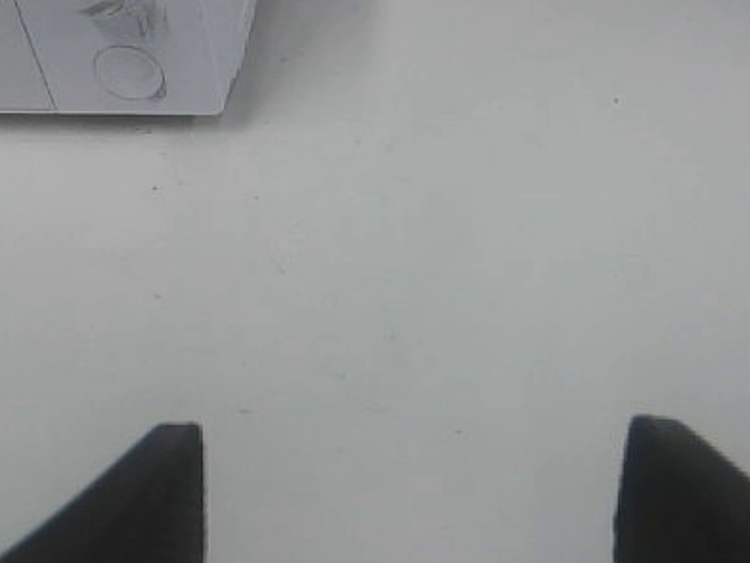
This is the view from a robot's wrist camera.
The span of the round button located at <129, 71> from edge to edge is 1.4 in.
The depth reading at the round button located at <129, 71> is 20.0 in.
